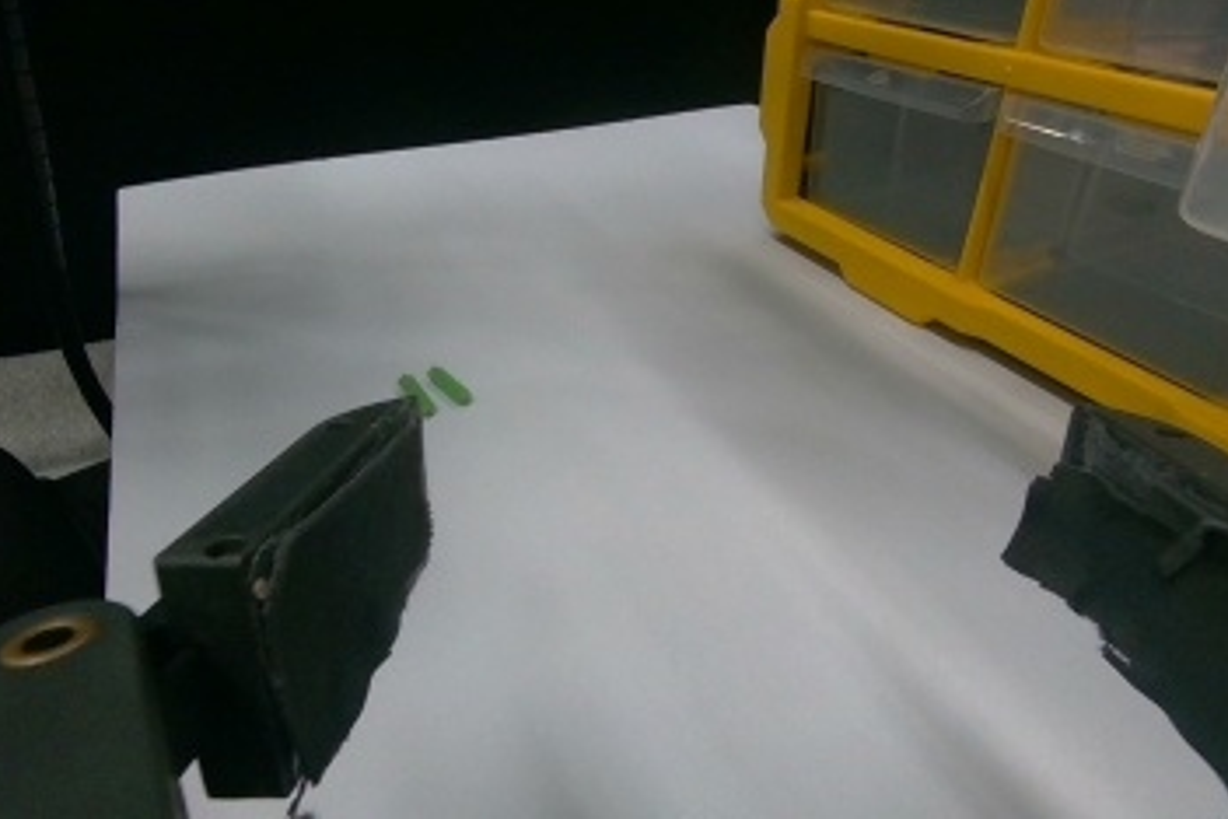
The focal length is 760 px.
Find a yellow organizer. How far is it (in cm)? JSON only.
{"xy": [977, 162], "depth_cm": 31.5}
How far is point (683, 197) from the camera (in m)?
0.49
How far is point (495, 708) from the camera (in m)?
0.19
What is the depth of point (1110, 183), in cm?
27.1
